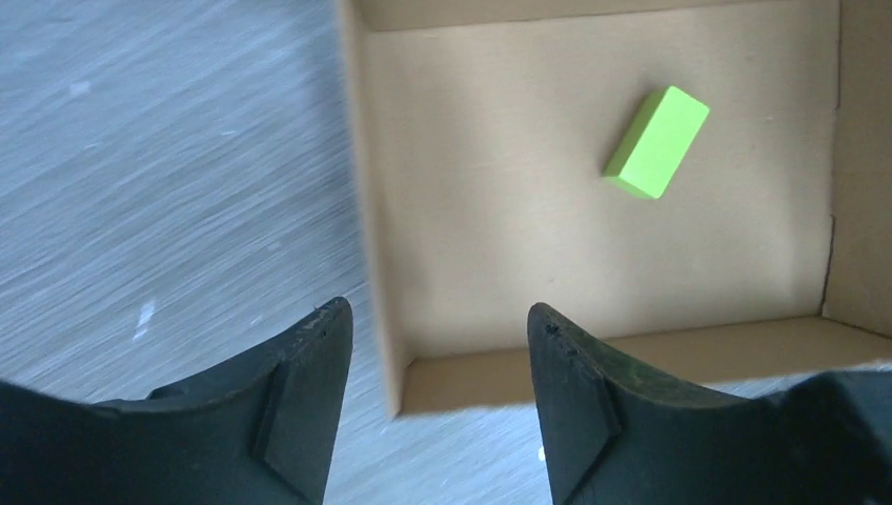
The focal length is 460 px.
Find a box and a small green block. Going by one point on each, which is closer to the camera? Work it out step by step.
Box: pixel (726, 276), depth ≈ 25.8 cm
Small green block: pixel (670, 116), depth ≈ 21.9 cm
Comparison: 21.9 < 25.8
Closer: small green block
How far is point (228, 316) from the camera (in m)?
0.249
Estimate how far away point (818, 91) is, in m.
0.244
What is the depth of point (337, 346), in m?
0.126
